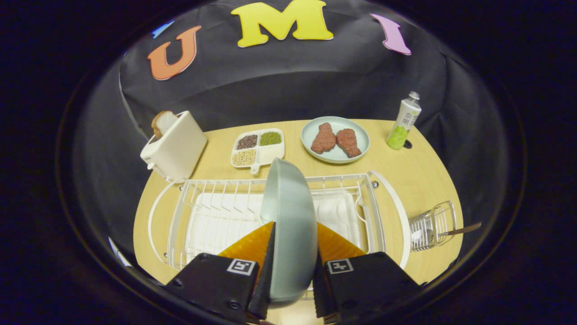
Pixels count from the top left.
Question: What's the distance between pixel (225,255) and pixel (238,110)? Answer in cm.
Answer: approx 62.7 cm

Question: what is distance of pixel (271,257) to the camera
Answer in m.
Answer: Somewhere near 0.077 m.

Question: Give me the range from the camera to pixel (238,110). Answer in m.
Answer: 0.560 m from the camera.

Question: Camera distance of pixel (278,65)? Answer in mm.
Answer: Roughly 409 mm.

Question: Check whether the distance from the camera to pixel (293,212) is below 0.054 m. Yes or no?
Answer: No.

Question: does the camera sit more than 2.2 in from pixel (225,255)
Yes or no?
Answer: Yes.

